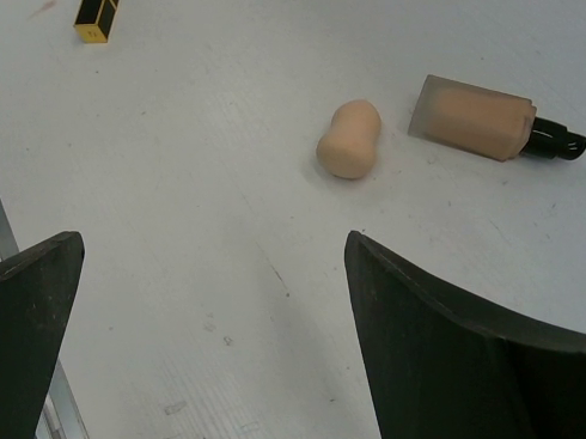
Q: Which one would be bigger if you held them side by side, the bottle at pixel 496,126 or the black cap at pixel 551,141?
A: the bottle
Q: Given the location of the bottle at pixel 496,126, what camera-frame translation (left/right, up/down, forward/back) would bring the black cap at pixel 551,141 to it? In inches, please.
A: 1.3in to the left, 0.4in up, 0.1in forward
